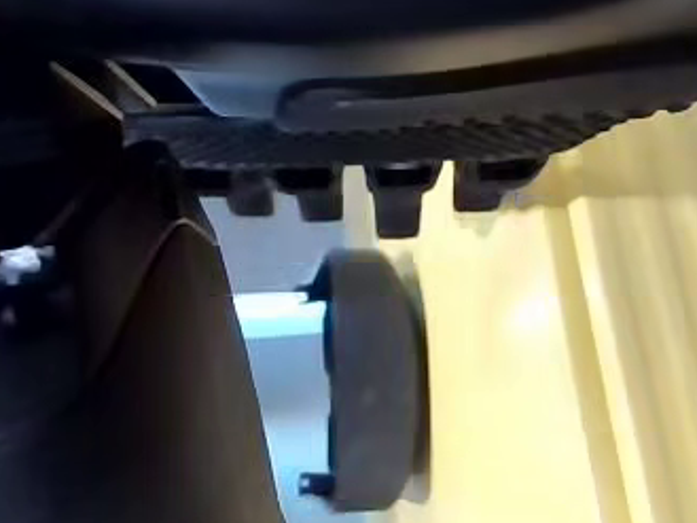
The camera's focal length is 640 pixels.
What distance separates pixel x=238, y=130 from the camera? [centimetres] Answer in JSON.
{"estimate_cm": 8.3}
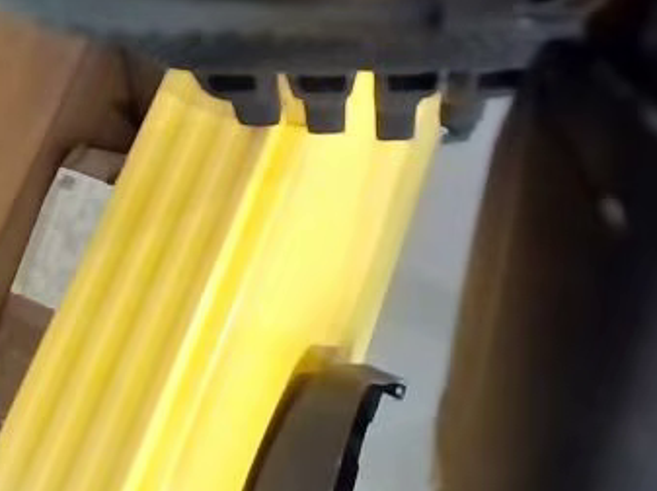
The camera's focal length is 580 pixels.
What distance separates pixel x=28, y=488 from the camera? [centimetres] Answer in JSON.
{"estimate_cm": 18.5}
